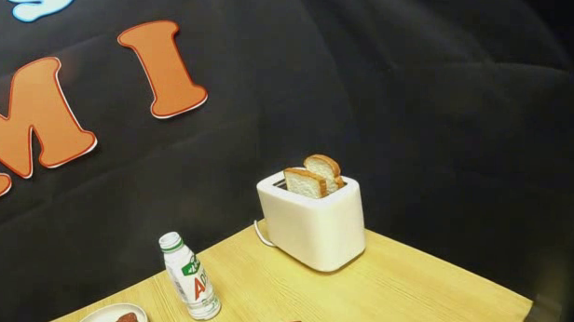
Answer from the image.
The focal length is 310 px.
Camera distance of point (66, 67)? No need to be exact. About 54 centimetres.
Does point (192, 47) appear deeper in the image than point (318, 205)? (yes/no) Yes.
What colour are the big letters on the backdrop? Orange.
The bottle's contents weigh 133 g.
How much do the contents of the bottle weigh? The contents of the bottle weigh 133 g.
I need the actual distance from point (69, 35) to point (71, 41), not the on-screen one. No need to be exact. About 2 centimetres.
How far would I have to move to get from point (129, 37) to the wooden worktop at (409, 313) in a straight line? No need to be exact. About 86 centimetres.
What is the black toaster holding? The toaster is white; it holds bread.
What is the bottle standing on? A light wooden table.
